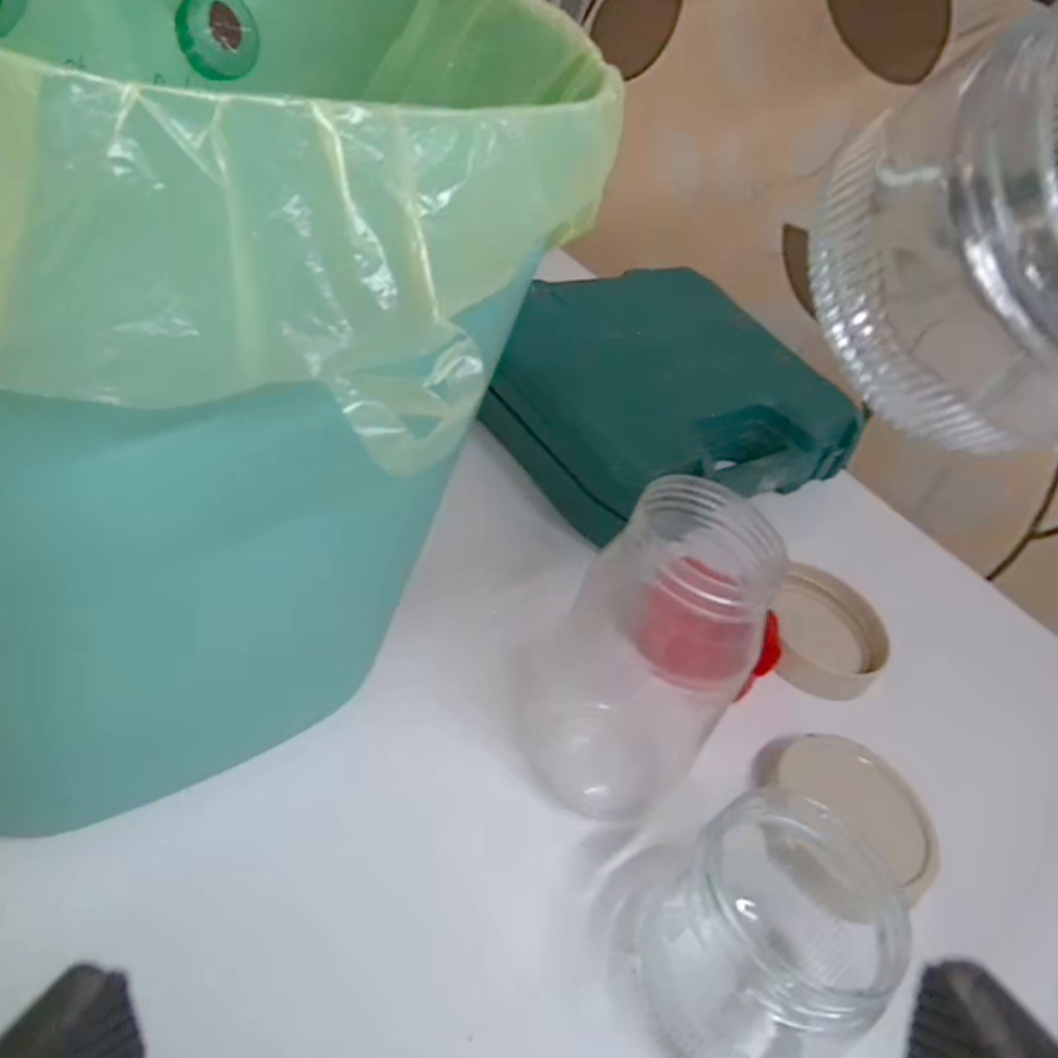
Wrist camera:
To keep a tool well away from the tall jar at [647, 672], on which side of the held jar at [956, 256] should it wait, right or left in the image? right
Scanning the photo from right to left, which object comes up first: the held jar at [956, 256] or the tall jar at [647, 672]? the held jar
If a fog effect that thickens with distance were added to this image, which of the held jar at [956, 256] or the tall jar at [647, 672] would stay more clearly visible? the held jar
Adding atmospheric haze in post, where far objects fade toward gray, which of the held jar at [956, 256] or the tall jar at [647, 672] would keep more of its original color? the held jar
